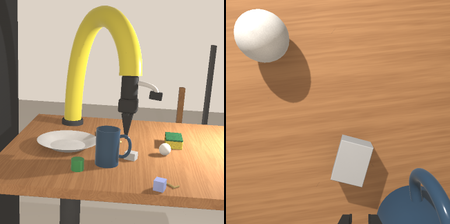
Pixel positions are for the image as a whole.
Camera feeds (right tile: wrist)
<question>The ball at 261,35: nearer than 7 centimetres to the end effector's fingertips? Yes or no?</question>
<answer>no</answer>
